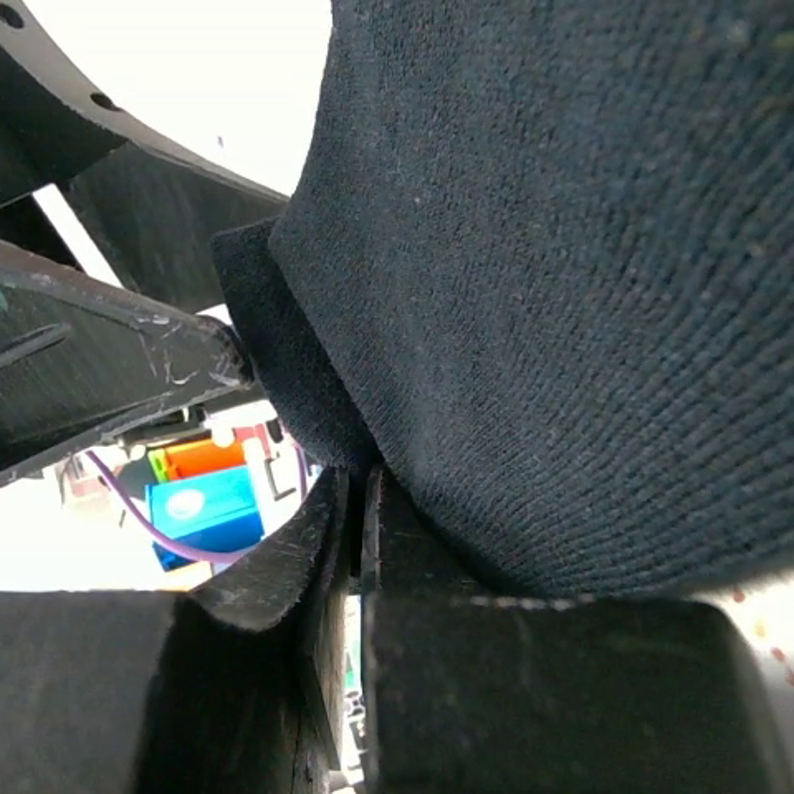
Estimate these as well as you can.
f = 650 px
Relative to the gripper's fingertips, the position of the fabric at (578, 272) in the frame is higher.
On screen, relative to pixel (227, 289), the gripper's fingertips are lower.
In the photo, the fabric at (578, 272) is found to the right of the gripper.
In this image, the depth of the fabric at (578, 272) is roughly 6 cm.
